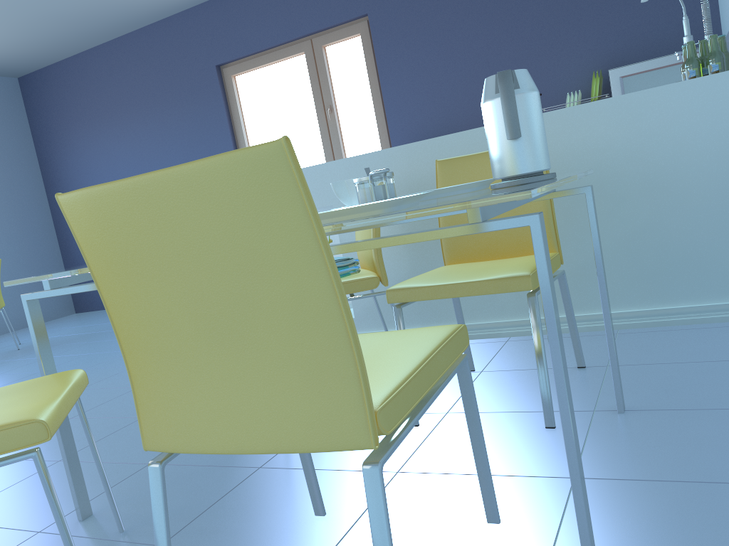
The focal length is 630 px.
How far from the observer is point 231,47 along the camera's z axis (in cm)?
530

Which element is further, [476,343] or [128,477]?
[476,343]

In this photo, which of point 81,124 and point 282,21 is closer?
point 282,21

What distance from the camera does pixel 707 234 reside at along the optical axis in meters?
2.07

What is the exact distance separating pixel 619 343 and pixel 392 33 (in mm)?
3338

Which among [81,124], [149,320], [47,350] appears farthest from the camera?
[81,124]

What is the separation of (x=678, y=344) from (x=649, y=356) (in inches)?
5.3

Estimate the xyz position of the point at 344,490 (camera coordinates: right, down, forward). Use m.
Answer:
(-0.04, 0.48, 1.39)

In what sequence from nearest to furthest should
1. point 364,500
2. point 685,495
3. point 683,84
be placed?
point 685,495 → point 364,500 → point 683,84

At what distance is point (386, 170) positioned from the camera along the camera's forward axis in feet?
4.15

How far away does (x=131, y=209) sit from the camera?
0.74 m

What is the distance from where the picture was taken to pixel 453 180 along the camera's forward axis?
1948 mm

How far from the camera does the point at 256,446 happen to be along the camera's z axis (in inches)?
30.7

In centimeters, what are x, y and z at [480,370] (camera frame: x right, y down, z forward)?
(38, 32, 208)

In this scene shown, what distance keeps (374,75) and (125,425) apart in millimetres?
3456

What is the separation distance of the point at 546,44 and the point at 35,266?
17.3ft

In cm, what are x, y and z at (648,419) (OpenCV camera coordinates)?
(66, 34, 146)

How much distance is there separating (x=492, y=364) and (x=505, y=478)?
0.83m

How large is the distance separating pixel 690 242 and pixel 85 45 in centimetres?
565

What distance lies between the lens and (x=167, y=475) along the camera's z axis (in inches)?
66.2

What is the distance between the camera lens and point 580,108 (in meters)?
2.17

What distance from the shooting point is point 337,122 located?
506 cm

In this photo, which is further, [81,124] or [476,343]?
[81,124]
